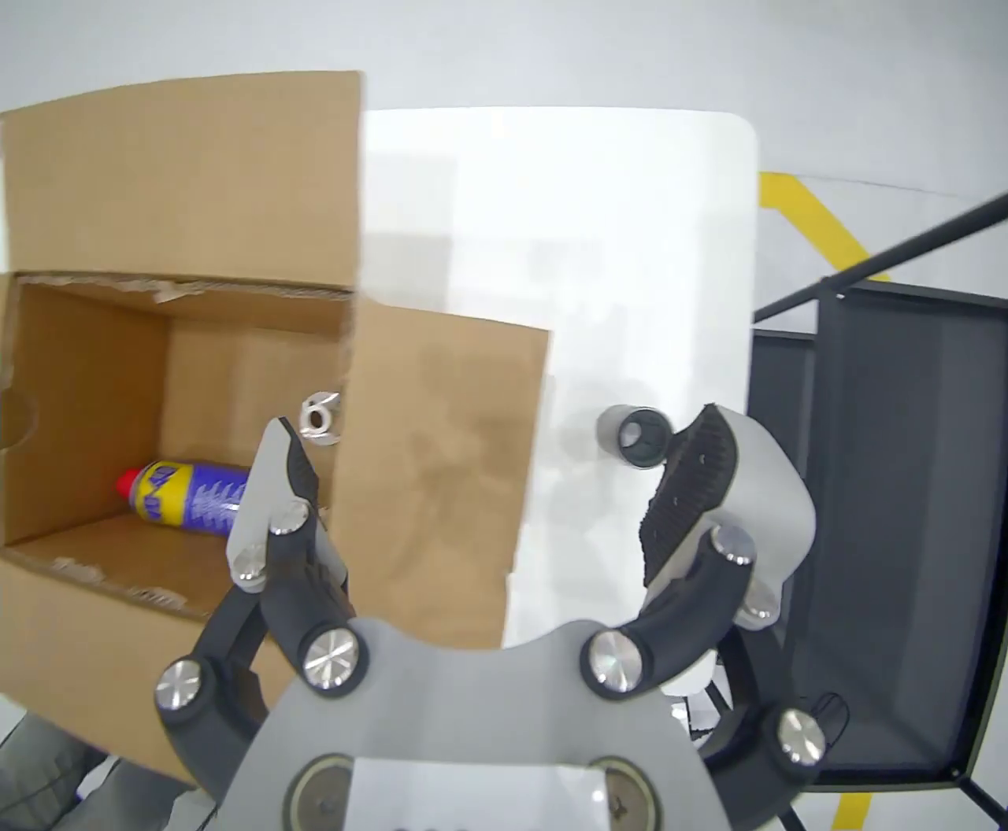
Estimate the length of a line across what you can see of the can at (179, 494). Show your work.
Real size ≈ 6.1 cm
Edge pixels: (174, 526), (185, 463)
Size in the image = √((185 - 174)² + (526 - 463)²) = 64 px
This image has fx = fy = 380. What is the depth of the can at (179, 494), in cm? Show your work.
Distance = focal length × real size / size in the image = 380 × 6.1 / 64 = 36.2 cm
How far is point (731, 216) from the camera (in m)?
0.37
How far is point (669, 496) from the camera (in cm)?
9.2
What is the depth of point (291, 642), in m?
0.06
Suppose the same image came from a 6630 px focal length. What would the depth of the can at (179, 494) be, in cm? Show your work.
Distance = focal length × real size / size in the image = 6630 × 6.1 / 64 = 631.9 cm
